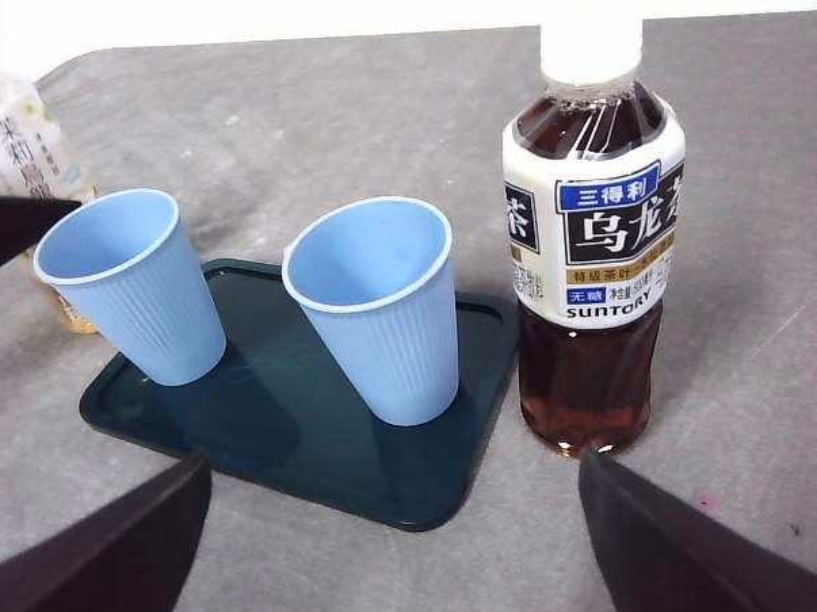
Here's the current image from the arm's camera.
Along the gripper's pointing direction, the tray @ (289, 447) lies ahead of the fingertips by 196mm.
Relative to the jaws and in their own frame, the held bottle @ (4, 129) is 222mm left, 49mm up and 262mm forward.
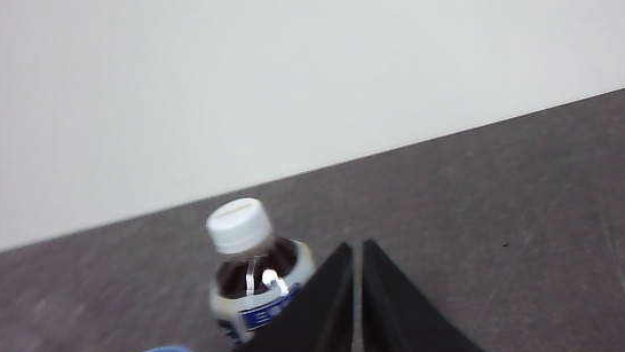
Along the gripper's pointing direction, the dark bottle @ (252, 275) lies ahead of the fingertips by 119mm.
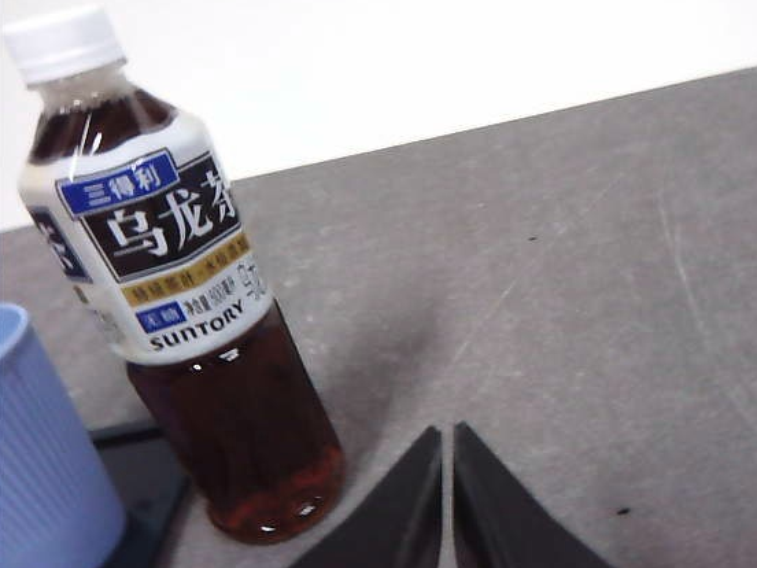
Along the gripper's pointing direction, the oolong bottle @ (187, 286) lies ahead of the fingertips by 88mm.
